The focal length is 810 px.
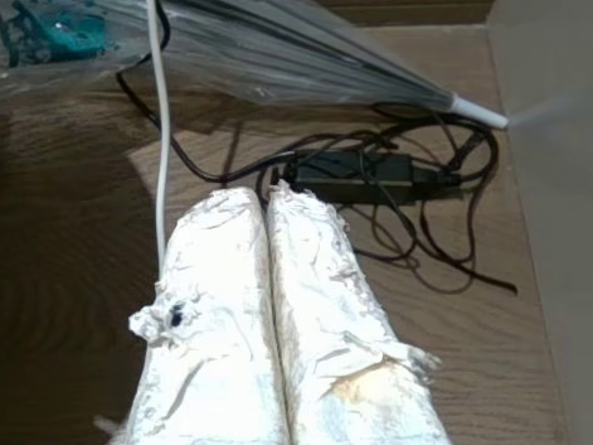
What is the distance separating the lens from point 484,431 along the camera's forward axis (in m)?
0.707

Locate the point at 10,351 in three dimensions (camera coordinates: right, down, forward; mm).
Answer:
(-265, 118, 713)

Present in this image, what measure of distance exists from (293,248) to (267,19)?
2.317 feet

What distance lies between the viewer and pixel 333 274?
101 mm

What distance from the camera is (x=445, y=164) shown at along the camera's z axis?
817mm

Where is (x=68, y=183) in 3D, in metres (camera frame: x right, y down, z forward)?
(-0.231, -0.040, 0.794)

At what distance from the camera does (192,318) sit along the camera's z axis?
93mm

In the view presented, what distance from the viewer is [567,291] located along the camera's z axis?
713 mm

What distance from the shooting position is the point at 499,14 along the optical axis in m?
0.861

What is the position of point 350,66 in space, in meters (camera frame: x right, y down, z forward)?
(0.049, -0.151, 0.803)

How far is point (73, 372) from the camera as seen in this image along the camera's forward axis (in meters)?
0.710

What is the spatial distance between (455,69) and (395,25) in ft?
0.267

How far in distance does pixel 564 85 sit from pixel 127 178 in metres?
0.410

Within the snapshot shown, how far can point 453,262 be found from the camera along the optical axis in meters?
0.767

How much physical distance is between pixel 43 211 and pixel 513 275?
45.2cm

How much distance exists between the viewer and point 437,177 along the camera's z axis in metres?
0.802
